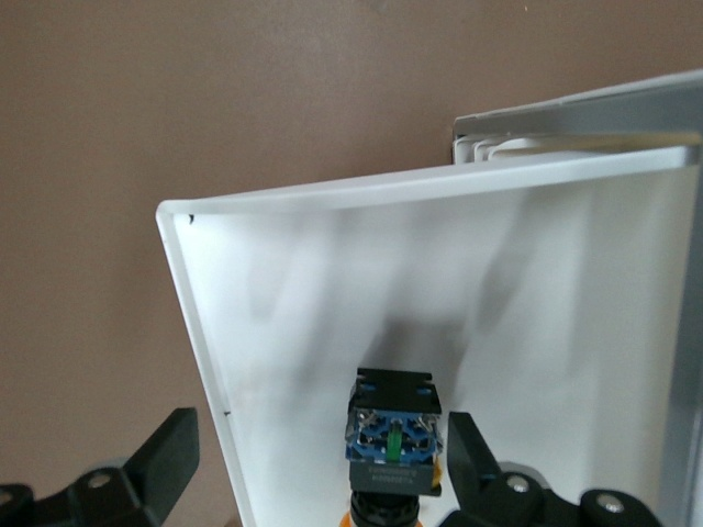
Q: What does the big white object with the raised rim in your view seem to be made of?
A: It seems to be made of smooth white plastic.
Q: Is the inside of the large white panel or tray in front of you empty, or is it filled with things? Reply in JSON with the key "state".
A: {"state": "empty"}
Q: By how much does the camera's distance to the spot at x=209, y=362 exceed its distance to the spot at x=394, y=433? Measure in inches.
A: The spot at x=209, y=362 sits 1.3 inches further back.
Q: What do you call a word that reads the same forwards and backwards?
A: It is called a palindrome.
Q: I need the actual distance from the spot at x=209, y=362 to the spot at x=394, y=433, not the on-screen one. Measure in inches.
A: My estimate is 3.5 inches.
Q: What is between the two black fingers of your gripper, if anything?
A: A small dark block-shaped part with a blue middle section and a bit of green is between the fingers, though I can't tell if they are gripping it.
